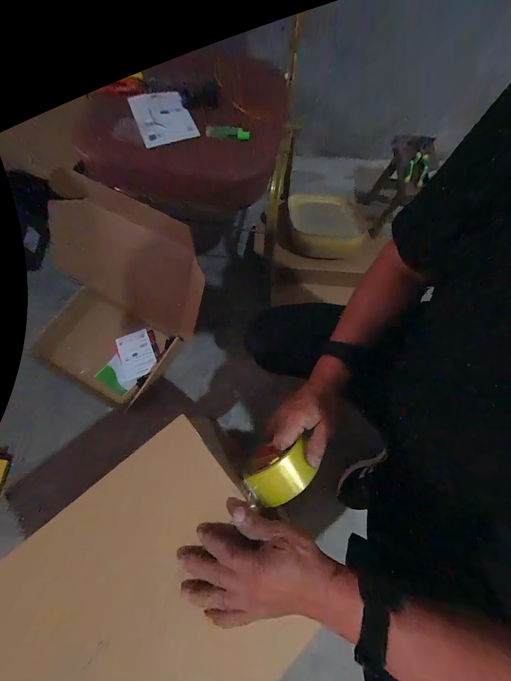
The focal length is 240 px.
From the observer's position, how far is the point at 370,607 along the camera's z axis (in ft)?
0.836

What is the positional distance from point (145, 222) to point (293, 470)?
2.022 feet

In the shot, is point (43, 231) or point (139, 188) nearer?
point (139, 188)

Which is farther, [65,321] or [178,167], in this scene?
[65,321]

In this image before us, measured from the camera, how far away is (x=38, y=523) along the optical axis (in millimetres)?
621

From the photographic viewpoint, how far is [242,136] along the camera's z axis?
1.434 feet

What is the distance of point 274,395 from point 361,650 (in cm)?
51.5

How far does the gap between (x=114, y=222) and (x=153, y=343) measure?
360 millimetres

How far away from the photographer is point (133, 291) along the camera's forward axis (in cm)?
74.9

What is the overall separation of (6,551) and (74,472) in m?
0.200

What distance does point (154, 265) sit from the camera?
2.273ft

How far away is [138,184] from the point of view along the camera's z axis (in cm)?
52.2

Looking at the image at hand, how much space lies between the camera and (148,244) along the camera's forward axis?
0.641m

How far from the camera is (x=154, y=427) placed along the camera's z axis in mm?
736

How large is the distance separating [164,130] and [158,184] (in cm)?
9.6

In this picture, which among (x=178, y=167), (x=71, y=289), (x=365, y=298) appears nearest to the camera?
(x=365, y=298)

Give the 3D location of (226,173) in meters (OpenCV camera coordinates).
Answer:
(-0.057, -0.332, 0.489)

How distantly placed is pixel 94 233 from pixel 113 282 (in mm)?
141

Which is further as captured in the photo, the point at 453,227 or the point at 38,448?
the point at 38,448

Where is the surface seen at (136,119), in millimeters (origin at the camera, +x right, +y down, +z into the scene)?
(-221, -411, 457)

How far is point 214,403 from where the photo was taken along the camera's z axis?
0.795 meters

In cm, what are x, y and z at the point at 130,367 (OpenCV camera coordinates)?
(-39.6, 8.7, 76.3)

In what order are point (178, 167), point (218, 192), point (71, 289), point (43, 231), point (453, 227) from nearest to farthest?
point (453, 227)
point (178, 167)
point (218, 192)
point (43, 231)
point (71, 289)
